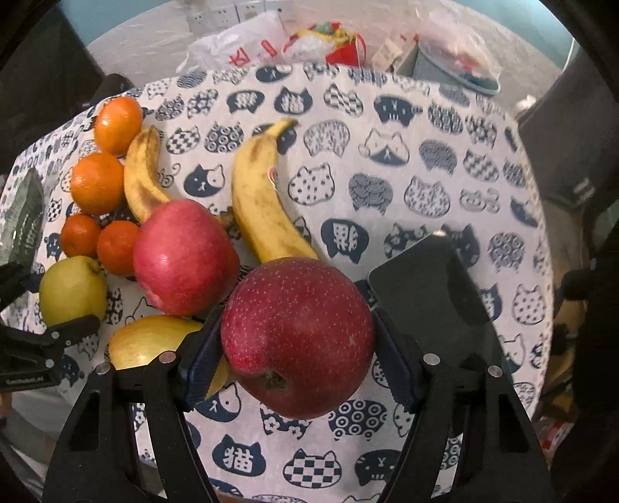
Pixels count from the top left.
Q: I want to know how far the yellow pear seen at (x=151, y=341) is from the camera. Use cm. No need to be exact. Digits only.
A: 11
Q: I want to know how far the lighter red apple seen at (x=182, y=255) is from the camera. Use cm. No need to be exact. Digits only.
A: 11
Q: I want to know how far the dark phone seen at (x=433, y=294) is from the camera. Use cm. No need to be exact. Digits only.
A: 15
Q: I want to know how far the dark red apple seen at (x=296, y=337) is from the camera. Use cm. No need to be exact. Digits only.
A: 8
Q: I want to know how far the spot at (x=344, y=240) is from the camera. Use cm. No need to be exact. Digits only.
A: 18
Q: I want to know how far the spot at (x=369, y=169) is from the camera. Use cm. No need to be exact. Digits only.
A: 19
